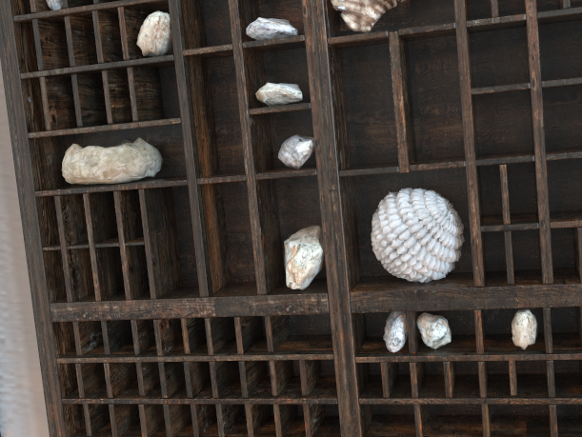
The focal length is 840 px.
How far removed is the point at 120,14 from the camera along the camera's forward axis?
578mm

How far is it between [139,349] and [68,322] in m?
0.07

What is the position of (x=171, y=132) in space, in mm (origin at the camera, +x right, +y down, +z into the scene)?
(-90, -65, 635)

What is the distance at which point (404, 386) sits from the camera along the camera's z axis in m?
0.59

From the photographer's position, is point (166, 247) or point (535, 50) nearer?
point (535, 50)

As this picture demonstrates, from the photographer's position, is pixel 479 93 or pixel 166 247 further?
pixel 166 247

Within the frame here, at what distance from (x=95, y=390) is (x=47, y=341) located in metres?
0.05

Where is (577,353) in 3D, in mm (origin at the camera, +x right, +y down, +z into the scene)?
(179, 85, 533)

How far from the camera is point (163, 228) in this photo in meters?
0.62

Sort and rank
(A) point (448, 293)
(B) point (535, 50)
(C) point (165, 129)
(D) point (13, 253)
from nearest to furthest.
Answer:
1. (B) point (535, 50)
2. (A) point (448, 293)
3. (C) point (165, 129)
4. (D) point (13, 253)

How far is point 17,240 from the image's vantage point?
0.70 meters

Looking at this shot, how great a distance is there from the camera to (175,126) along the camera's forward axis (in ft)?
2.08

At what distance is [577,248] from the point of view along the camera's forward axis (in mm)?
532

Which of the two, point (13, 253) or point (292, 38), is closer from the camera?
point (292, 38)

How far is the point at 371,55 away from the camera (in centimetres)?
59

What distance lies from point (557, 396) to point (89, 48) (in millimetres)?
405

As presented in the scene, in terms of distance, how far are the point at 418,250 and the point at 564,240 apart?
107 mm

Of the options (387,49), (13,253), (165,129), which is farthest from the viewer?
(13,253)

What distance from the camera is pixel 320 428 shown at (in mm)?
609

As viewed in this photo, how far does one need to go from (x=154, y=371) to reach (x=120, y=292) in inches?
2.6

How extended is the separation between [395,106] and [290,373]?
215 millimetres

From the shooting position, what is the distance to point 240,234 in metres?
0.63

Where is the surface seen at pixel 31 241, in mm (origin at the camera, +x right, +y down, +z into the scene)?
(-191, 17, 619)
